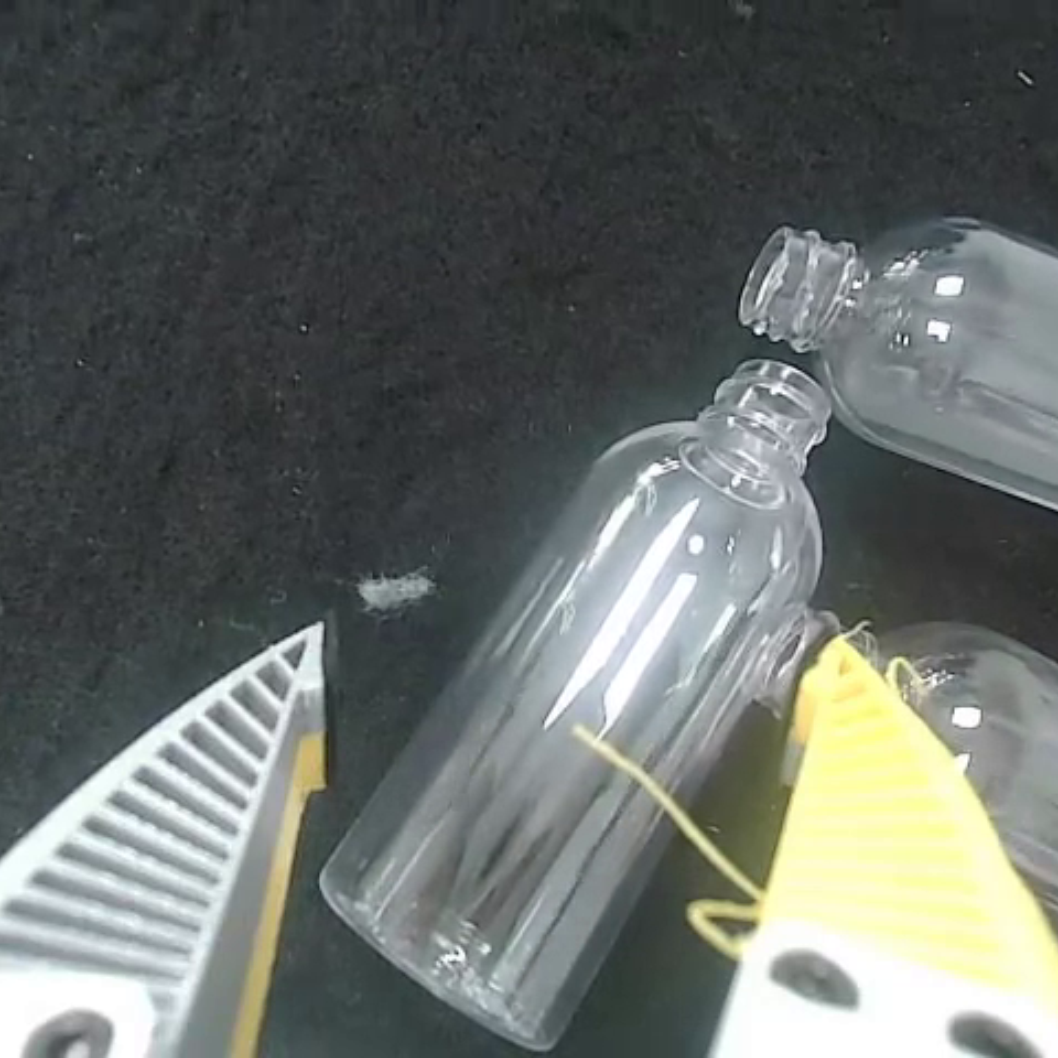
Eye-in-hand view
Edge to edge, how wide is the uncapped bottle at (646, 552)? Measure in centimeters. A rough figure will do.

4 cm.

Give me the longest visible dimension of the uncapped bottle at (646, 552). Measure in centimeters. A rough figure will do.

11 cm.

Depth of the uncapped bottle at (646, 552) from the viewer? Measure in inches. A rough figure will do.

6 in.

